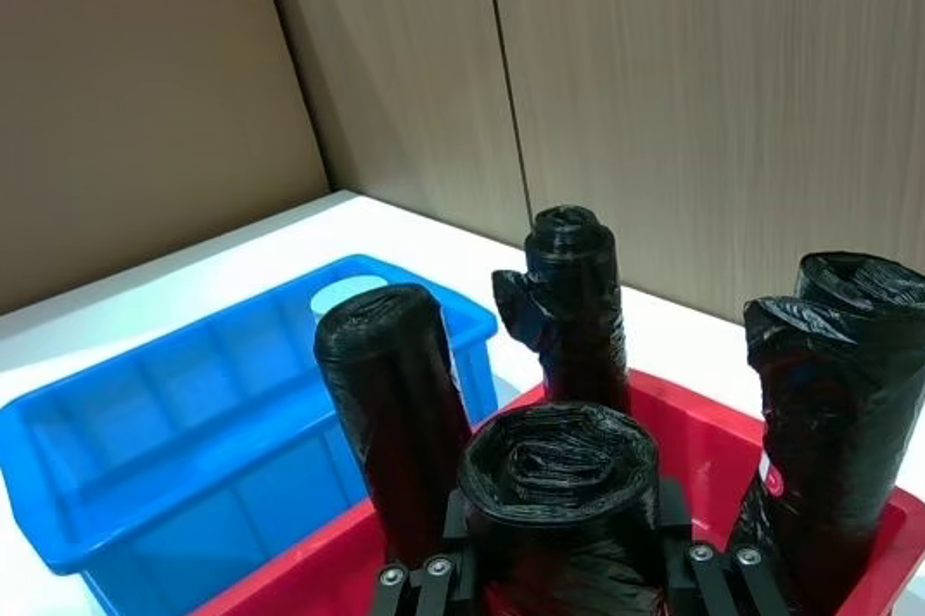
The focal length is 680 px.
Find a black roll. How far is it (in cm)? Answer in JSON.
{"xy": [559, 476], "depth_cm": 14.1}
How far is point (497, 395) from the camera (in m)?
0.469
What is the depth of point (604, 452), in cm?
14.5
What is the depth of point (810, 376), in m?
0.206
